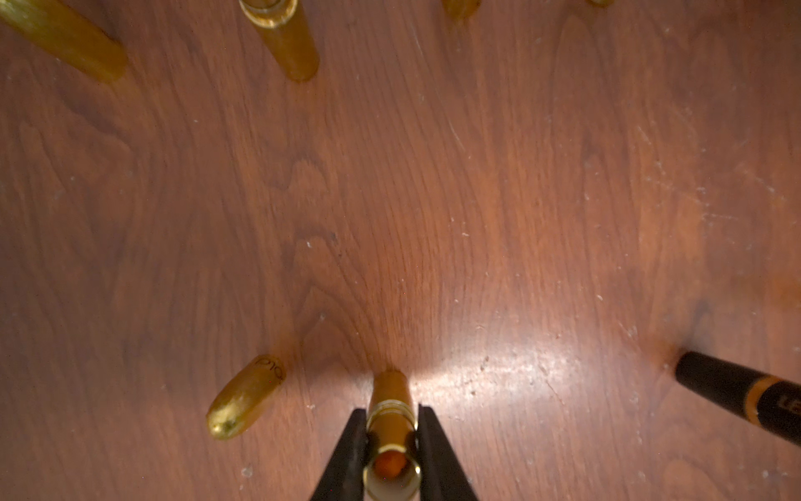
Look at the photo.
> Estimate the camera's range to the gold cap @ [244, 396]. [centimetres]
10.9
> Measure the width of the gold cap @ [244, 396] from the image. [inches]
0.7
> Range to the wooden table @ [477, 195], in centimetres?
13.3
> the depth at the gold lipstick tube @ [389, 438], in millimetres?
77
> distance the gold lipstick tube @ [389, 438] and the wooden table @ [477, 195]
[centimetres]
10.1
